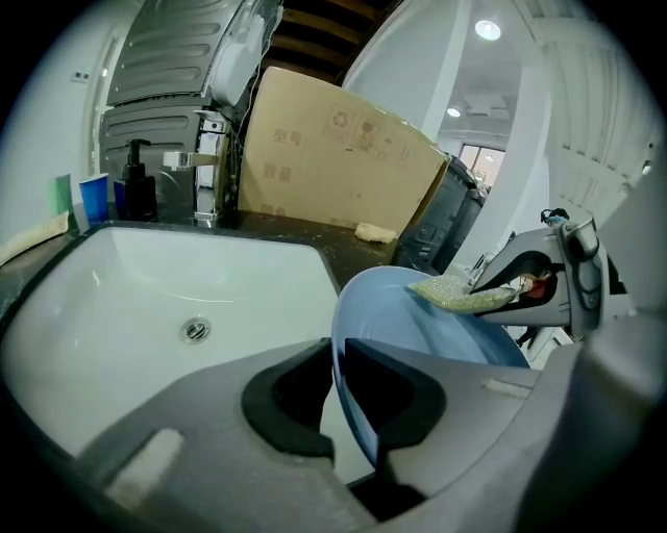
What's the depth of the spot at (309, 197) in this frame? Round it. ~14 in
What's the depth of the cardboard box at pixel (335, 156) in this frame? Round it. ~12 in
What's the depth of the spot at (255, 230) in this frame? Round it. ~10 in
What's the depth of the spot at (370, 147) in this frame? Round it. ~12 in
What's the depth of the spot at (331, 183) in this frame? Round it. ~13 in
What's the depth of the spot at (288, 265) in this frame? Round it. ~11 in
